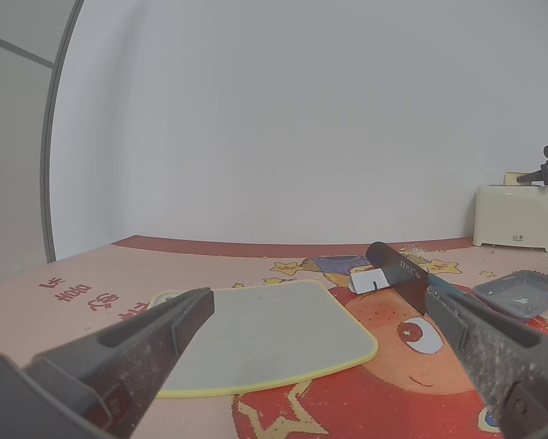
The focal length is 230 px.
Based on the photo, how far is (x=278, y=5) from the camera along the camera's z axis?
0.518m

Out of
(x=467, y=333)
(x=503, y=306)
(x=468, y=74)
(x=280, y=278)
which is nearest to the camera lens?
(x=467, y=333)

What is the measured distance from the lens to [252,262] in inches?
19.50

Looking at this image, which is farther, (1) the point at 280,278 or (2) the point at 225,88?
(2) the point at 225,88

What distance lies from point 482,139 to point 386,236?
1.412 ft

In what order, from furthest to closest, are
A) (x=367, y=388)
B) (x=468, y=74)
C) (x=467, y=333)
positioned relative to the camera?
(x=468, y=74) → (x=367, y=388) → (x=467, y=333)

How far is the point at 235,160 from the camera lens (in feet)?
2.009

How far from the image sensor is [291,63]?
546 millimetres

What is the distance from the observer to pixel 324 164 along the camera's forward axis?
580 millimetres

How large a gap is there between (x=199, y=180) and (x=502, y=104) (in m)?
0.977

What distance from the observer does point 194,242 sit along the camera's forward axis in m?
0.650

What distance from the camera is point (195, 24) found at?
56.4cm

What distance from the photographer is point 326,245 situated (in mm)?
605

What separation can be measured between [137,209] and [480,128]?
3.544 ft

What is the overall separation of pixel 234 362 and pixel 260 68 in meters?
0.650

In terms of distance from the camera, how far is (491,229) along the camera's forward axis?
1.408ft

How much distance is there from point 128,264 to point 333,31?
0.782 m

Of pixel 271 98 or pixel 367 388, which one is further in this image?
pixel 271 98

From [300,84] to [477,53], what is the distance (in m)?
0.608

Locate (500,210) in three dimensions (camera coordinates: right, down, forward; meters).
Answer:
(0.546, 0.002, 0.406)

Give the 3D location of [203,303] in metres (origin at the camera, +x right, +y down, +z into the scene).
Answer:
(-0.031, 0.037, 0.102)

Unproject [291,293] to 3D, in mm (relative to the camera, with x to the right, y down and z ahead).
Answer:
(25, 113, 355)
